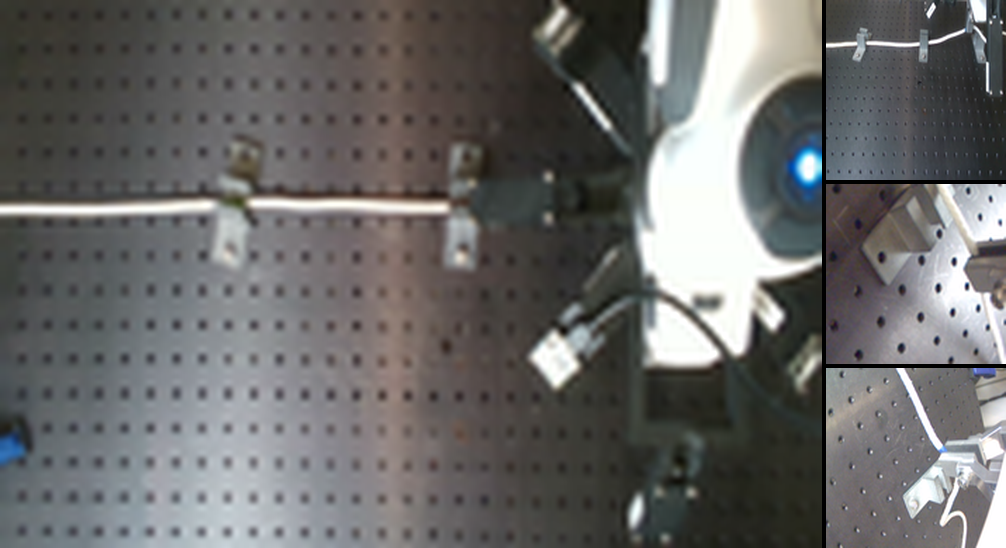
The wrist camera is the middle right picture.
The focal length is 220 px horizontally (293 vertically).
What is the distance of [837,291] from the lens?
13.6 centimetres

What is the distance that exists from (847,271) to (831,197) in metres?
0.04

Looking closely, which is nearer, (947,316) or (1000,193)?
(947,316)

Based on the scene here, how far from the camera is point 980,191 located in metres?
0.20

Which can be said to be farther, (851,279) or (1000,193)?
(1000,193)

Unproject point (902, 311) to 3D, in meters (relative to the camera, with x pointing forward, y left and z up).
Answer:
(0.162, 0.010, -0.022)

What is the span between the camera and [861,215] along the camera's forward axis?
0.14 metres

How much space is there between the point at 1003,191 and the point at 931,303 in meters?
0.13

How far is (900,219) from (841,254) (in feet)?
0.14

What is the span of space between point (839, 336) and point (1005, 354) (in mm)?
193

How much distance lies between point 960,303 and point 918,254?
0.182 ft

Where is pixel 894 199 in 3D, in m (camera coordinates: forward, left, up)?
(0.154, 0.016, 0.041)

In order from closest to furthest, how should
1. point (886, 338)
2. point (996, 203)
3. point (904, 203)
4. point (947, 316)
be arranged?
1. point (904, 203)
2. point (886, 338)
3. point (947, 316)
4. point (996, 203)

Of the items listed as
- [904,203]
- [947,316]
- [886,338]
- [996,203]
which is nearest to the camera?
[904,203]

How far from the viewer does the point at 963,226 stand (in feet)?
0.45

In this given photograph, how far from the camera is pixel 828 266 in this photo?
0.433 feet

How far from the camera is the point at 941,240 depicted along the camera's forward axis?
0.585ft

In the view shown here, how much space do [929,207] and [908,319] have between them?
0.216 feet

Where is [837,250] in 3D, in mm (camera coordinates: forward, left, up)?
(134, 52, 11)

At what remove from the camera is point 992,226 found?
0.700ft

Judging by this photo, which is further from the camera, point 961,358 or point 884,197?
point 961,358

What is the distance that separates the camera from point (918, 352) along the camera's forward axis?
0.17 meters

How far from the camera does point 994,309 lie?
8.72 inches
